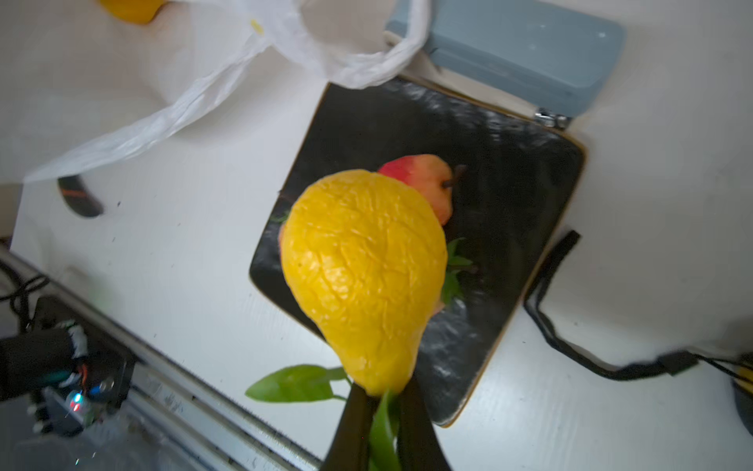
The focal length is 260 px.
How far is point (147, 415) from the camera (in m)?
0.294
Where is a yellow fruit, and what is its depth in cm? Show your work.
Position in the image: (362, 247)
Opposite edges: (280, 251), (435, 305)
Apparent size = √((435 - 280)² + (305 - 251)²) = 164 px
Physical size ≈ 4.9 cm
Depth = focal length · physical size / apparent size = 260 · 4.9 / 164 = 7.8 cm
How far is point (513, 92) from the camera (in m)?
0.161
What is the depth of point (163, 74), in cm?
31.8
